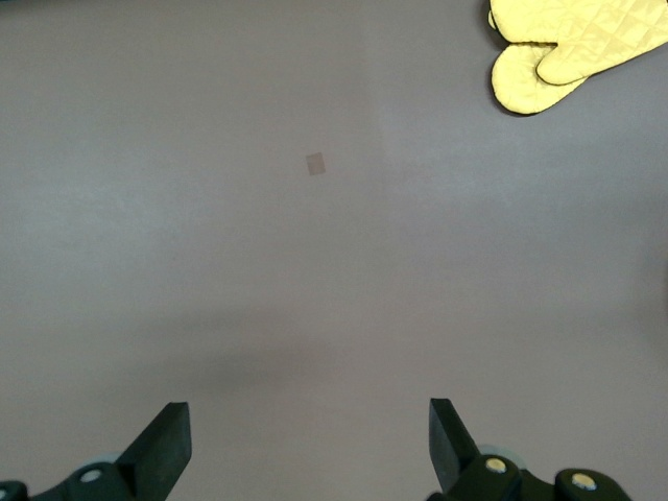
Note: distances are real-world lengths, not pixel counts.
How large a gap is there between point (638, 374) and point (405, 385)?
34.0 cm

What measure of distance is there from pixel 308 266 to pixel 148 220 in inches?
9.79

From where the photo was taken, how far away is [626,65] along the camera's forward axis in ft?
1.836

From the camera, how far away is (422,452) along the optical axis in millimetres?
605

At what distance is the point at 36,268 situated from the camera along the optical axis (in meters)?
0.612

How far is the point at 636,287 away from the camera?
1.899 ft

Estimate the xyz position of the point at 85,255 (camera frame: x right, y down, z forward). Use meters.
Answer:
(-0.382, 0.000, 0.607)

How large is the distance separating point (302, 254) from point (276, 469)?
1.093 feet

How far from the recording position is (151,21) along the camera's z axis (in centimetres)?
58.2

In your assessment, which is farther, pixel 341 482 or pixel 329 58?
pixel 341 482

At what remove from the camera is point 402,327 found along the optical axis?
594mm

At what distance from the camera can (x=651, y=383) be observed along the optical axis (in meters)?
0.586

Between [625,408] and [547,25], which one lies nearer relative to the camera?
[547,25]

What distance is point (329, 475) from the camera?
2.012ft

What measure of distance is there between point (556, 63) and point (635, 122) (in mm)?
147

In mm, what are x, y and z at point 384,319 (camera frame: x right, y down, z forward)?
(69, 95, 594)

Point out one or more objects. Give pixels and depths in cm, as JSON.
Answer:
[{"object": "yellow quilted mitt", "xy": [574, 47], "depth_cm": 53.5}]
